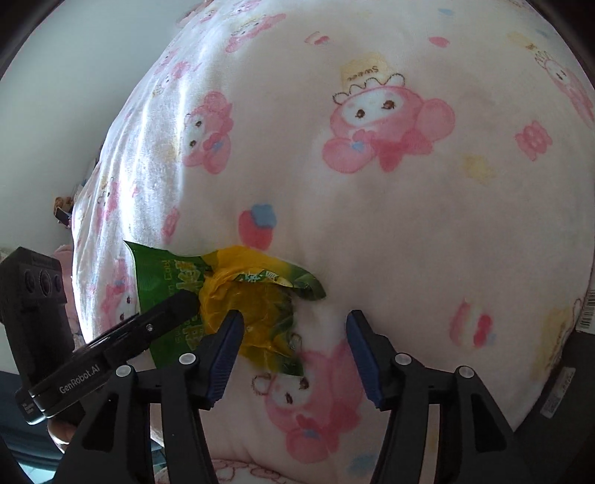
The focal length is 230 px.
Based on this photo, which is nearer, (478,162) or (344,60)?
(478,162)

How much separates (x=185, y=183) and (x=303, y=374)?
0.171 metres

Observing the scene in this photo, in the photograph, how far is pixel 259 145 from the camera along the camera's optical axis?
5.66 inches

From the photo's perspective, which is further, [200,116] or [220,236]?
[200,116]

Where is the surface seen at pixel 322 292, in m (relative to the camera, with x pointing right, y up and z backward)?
(0.014, -0.019, -0.115)

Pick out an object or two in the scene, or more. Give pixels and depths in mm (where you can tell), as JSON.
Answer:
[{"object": "packet", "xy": [245, 298], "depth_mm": 129}, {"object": "white wall", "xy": [93, 56]}, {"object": "blanket", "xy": [372, 168], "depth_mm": 110}]

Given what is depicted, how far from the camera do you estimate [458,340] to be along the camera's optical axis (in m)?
0.081

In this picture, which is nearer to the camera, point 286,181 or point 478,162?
point 478,162

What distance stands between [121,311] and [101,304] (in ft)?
0.149

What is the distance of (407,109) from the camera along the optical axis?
0.326 ft

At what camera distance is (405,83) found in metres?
0.099

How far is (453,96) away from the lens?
0.277 ft

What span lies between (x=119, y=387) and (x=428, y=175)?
0.158m

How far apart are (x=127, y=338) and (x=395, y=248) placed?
0.485ft

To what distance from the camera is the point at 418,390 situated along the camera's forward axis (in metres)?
0.056

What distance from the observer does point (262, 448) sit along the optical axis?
0.112 meters

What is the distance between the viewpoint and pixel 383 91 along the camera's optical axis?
0.106 m

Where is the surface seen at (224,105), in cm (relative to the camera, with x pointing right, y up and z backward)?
(-6.2, 13.2, -16.4)
